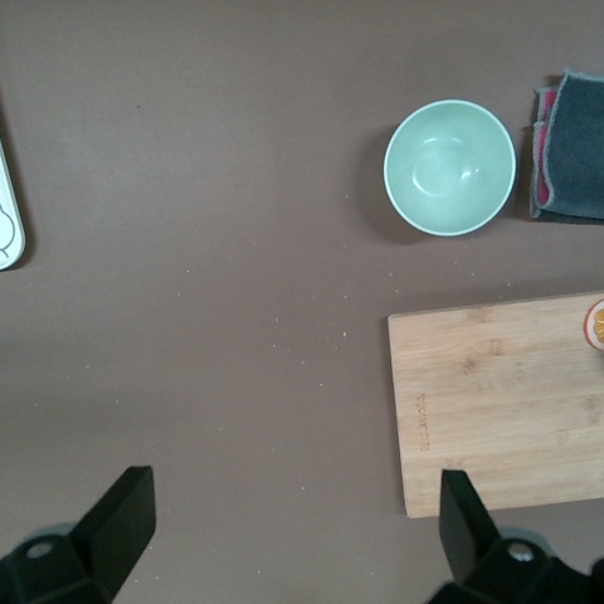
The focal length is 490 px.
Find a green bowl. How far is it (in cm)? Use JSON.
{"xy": [449, 160], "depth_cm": 47.2}
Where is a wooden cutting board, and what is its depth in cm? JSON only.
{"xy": [508, 399], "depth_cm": 52.1}
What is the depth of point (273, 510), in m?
0.57
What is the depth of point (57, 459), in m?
0.56
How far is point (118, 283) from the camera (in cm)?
51.4
